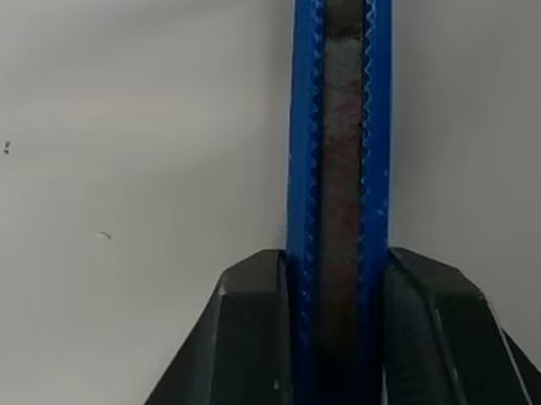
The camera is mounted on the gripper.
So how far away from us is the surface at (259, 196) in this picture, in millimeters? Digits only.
105
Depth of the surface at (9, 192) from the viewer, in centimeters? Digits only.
11.3
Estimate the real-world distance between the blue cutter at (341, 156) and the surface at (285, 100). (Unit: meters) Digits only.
0.016
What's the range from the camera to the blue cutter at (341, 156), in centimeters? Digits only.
9.5
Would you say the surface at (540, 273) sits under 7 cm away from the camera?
no
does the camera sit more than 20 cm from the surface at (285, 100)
no
